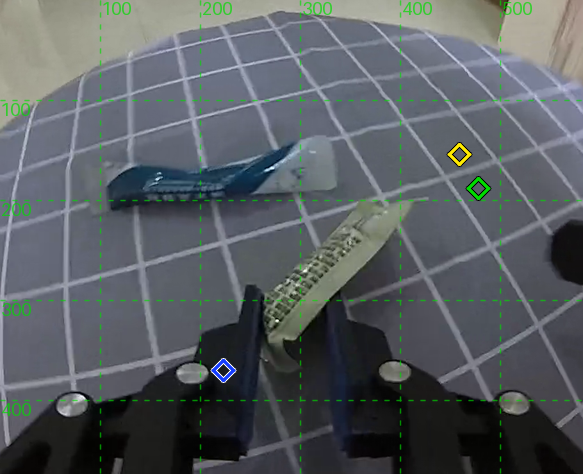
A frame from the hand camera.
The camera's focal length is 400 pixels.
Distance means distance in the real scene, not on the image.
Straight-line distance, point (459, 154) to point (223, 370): 14.3 cm.
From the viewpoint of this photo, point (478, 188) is 15.8 cm away.
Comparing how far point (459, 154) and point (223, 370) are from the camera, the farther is point (459, 154).
